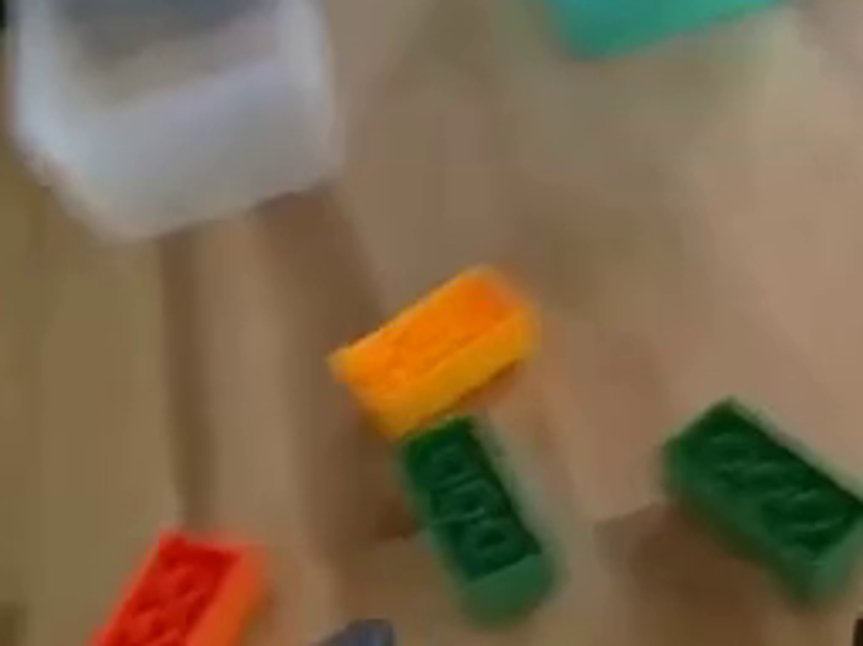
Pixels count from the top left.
If the robot grabbed the green block located at column 749, row 481 when it meant to grab the orange-yellow block located at column 455, row 339, did it err to the right or left? right
Sliding the green block located at column 749, row 481 away from the orange-yellow block located at column 455, row 339? Push it left or right, as the camera sees it? right
